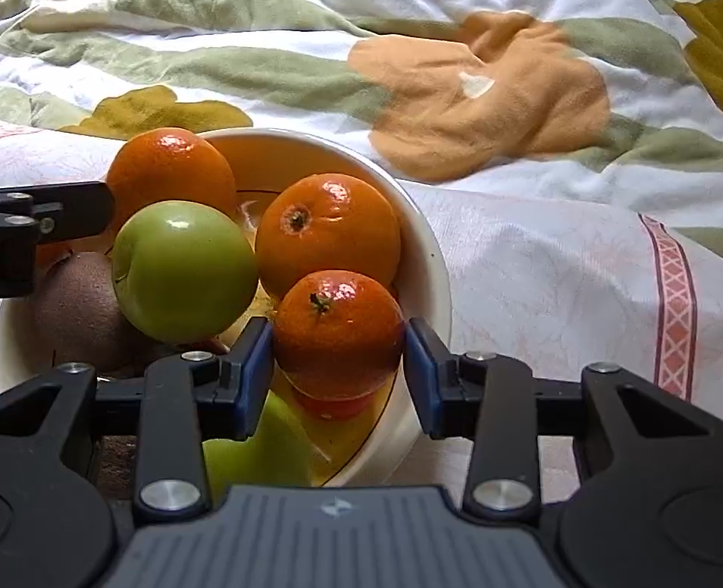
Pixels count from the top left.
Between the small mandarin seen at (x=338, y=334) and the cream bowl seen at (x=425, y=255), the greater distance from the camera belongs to the cream bowl.
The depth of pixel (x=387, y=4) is 63 cm.
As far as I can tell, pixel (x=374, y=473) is 18 cm from the camera.
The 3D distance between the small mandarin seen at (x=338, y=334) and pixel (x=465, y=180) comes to 41 cm.
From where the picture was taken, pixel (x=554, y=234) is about 25 cm away.
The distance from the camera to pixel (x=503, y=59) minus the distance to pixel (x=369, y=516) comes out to 51 cm.
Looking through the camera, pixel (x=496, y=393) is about 9 cm away.
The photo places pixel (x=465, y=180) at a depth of 51 cm.
